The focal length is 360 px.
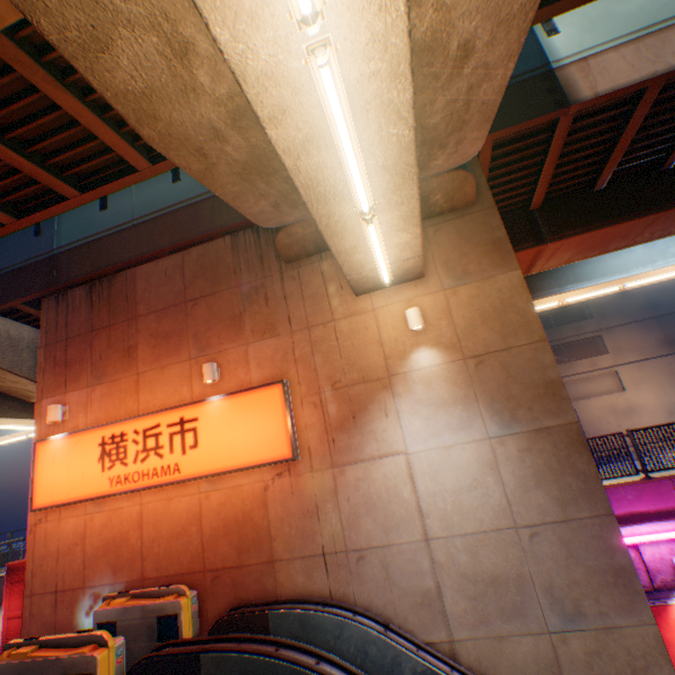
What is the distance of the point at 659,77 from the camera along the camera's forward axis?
7.67 m

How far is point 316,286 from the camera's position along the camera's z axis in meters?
8.28

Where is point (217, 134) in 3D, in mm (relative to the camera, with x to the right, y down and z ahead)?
(-1448, -2436, 4350)

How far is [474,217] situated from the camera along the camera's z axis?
7.76 meters

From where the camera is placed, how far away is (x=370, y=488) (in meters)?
6.88

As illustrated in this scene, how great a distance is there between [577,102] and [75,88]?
383 inches

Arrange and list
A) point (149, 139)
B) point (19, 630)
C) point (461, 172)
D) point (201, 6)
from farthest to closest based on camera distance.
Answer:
point (19, 630)
point (461, 172)
point (149, 139)
point (201, 6)

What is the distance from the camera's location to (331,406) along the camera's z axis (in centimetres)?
747

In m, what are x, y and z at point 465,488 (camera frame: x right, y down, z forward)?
(2.30, 2.71, 6.49)

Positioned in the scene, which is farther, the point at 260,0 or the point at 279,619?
the point at 279,619

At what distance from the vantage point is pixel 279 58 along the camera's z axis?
9.91 ft

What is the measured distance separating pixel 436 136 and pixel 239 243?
5.34 m

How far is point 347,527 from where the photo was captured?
6.80 metres

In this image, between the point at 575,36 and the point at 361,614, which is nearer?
the point at 361,614

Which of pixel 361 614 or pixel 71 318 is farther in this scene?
pixel 71 318

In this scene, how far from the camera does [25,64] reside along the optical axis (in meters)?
5.06

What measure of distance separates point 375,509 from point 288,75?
6687 mm

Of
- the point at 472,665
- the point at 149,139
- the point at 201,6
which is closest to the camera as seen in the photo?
the point at 201,6

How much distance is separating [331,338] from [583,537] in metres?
5.60

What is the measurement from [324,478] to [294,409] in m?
1.52

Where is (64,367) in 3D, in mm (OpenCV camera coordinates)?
(-7283, 805, 9526)

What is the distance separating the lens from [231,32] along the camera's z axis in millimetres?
2777

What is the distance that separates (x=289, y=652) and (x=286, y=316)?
5859 mm
